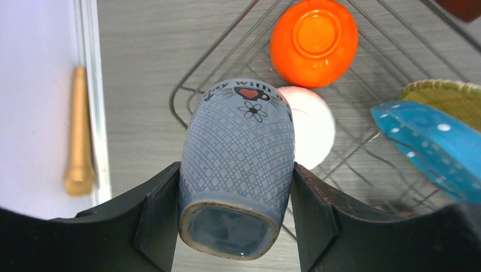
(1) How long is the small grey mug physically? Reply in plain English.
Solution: Roughly 9.7cm at its longest.
